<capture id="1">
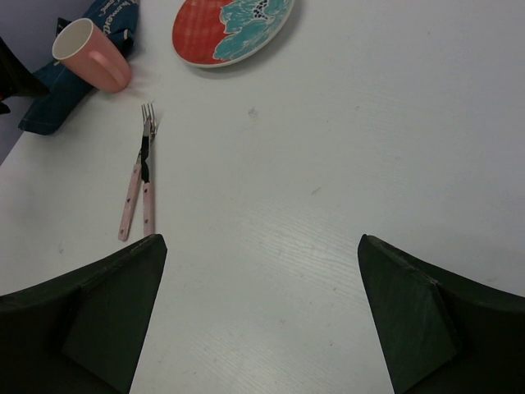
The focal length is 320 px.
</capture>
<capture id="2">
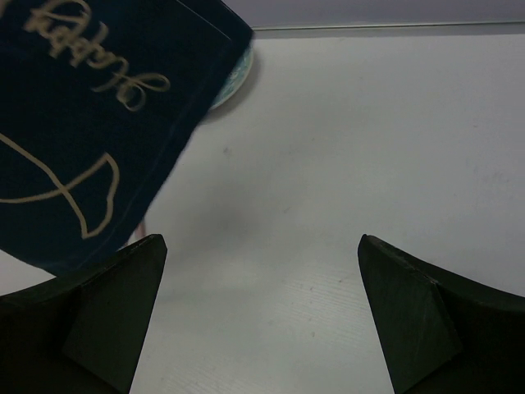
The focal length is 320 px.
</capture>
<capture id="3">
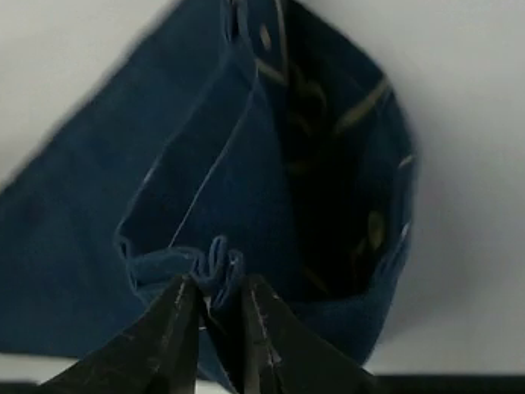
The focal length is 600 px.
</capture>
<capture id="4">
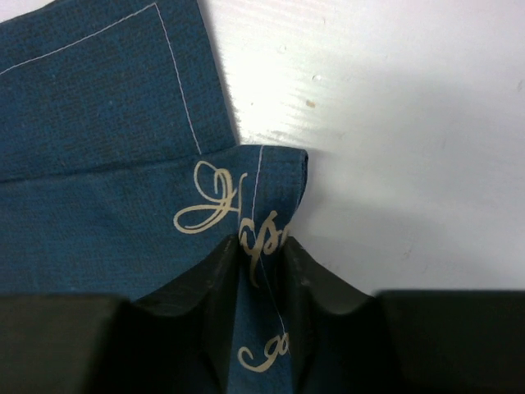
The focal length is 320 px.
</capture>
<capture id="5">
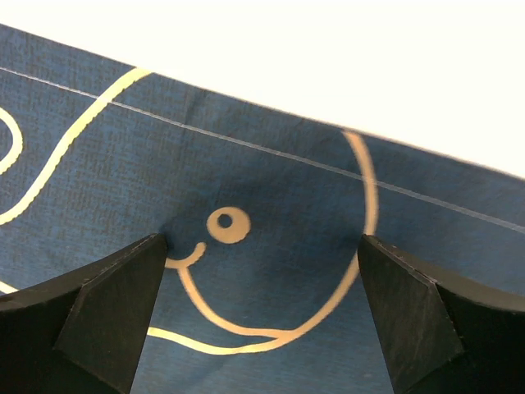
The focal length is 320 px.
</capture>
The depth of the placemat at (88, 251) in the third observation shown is 38.5 centimeters.
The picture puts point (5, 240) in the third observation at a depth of 41.5 centimeters.
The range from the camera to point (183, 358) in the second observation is 39.8 centimeters.
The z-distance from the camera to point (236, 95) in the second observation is 57.6 centimeters.
